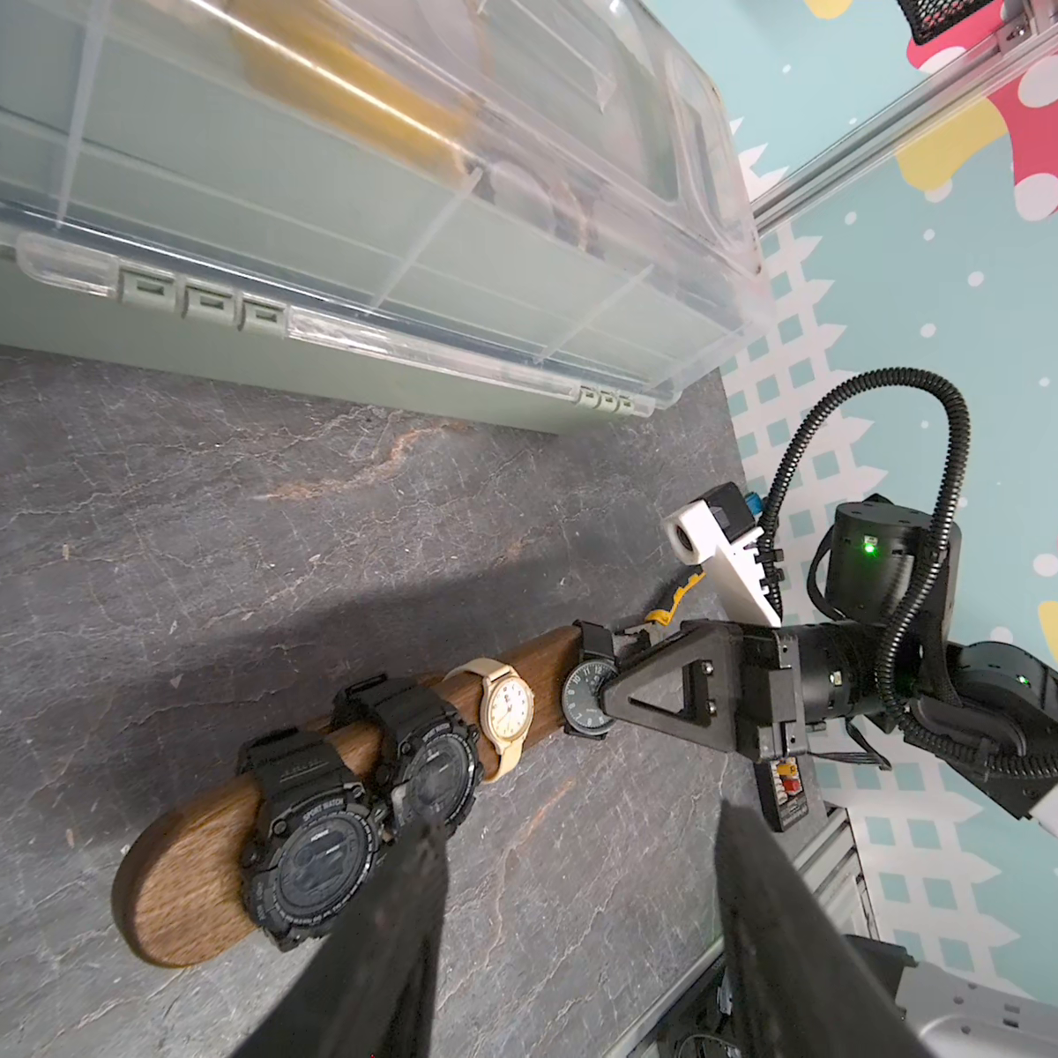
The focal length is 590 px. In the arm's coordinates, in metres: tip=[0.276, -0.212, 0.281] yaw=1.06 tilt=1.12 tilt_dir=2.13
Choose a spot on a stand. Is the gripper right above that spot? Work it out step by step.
Stand: pixel (185, 880)
Going straight down, the gripper lands at: (224, 831)
Error right in the picture ≈ -0.008 m
Error up in the picture ≈ -0.014 m
Picture right, in the arm's axes = (cos(yaw), sin(yaw)) = (cos(1.06), sin(1.06)) = (0.489, 0.872)
Picture up, in the arm's axes = (-sin(yaw), cos(yaw)) = (-0.872, 0.489)
Move = error right * picture right + error up * picture up = -0.008 * (0.489, 0.872) + (-0.014) * (-0.872, 0.489) = (0.008, -0.014) m
Goal = tip + move = (0.276, -0.212) + (0.008, -0.014) = (0.284, -0.226) m
Distance to move = sqrt(0.008^2 + (-0.014)^2) = 0.016 m
Lined up (within 0.02 m)? 0.016 < 0.02, so yes
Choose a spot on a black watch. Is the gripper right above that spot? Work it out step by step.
Black watch: pixel (586, 702)
Going straight down, the gripper lands at: (224, 831)
Error right in the picture ≈ 0.180 m
Error up in the picture ≈ 0.061 m
Picture right, in the arm's axes = (cos(yaw), sin(yaw)) = (cos(1.06), sin(1.06)) = (0.489, 0.872)
Picture up, in the arm's axes = (-sin(yaw), cos(yaw)) = (-0.872, 0.489)
Move = error right * picture right + error up * picture up = 0.180 * (0.489, 0.872) + 0.061 * (-0.872, 0.489) = (0.035, 0.187) m
Goal = tip + move = (0.276, -0.212) + (0.035, 0.187) = (0.311, -0.025) m
Distance to move = sqrt(0.035^2 + 0.187^2) = 0.190 m
Lined up (within 0.02 m)? 0.190 >= 0.02, so no
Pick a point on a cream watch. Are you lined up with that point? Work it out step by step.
Cream watch: pixel (504, 706)
Going straight down, the gripper lands at: (224, 831)
Error right in the picture ≈ 0.119 m
Error up in the picture ≈ 0.052 m
Picture right, in the arm's axes = (cos(yaw), sin(yaw)) = (cos(1.06), sin(1.06)) = (0.489, 0.872)
Picture up, in the arm's axes = (-sin(yaw), cos(yaw)) = (-0.872, 0.489)
Move = error right * picture right + error up * picture up = 0.119 * (0.489, 0.872) + 0.052 * (-0.872, 0.489) = (0.013, 0.129) m
Goal = tip + move = (0.276, -0.212) + (0.013, 0.129) = (0.289, -0.083) m
Distance to move = sqrt(0.013^2 + 0.129^2) = 0.130 m
Lined up (within 0.02 m)? 0.130 >= 0.02, so no
